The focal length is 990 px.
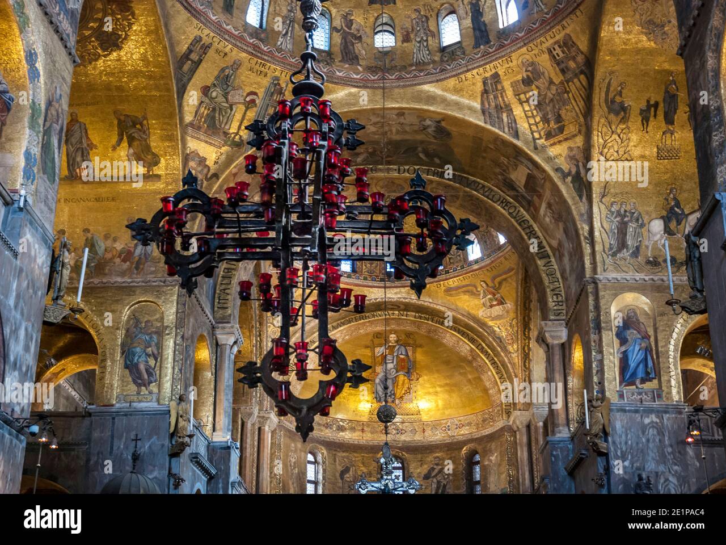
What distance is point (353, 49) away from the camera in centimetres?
1942

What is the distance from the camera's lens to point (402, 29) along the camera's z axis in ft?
64.1

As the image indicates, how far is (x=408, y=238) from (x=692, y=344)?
1110cm

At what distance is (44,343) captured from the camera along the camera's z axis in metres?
19.6

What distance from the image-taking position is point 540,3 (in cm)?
1803

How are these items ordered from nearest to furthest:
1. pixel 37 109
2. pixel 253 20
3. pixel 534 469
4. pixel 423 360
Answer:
pixel 37 109, pixel 253 20, pixel 534 469, pixel 423 360

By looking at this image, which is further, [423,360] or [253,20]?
[423,360]

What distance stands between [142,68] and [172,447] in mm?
6356

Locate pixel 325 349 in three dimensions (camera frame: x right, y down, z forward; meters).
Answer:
(-0.36, 0.75, 9.60)

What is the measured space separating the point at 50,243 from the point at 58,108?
5.49ft

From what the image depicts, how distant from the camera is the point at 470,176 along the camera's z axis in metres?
20.7

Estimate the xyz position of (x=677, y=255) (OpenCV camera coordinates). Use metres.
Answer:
(5.37, -0.30, 16.96)

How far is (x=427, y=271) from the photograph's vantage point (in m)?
9.76

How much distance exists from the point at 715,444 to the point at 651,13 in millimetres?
6984

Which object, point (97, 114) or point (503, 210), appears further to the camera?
point (503, 210)

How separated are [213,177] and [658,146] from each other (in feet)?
26.1

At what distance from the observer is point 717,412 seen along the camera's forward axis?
12550 millimetres

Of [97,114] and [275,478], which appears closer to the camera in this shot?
[97,114]

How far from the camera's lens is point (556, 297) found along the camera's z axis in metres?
19.7

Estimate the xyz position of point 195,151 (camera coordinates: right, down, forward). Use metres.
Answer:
(-3.02, -2.18, 17.96)

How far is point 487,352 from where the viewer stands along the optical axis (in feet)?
87.2

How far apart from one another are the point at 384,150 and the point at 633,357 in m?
6.79

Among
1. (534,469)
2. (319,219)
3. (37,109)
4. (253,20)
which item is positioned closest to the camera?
(319,219)
